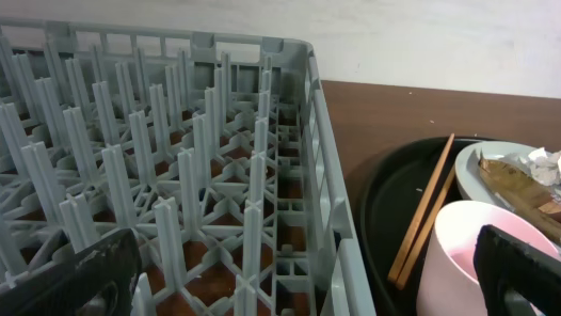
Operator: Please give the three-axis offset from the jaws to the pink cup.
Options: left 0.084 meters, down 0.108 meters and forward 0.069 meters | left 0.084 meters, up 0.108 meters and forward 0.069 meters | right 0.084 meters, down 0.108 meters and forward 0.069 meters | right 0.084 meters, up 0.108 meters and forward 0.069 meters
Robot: right 0.084 meters, down 0.108 meters and forward 0.069 meters
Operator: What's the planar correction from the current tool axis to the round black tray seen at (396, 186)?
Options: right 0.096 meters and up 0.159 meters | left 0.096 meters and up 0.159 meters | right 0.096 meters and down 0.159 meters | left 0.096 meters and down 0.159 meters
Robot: right 0.096 meters and down 0.159 meters
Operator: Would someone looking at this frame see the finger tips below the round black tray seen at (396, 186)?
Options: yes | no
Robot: yes
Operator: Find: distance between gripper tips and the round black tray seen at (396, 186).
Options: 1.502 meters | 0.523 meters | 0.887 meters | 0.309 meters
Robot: 0.309 meters
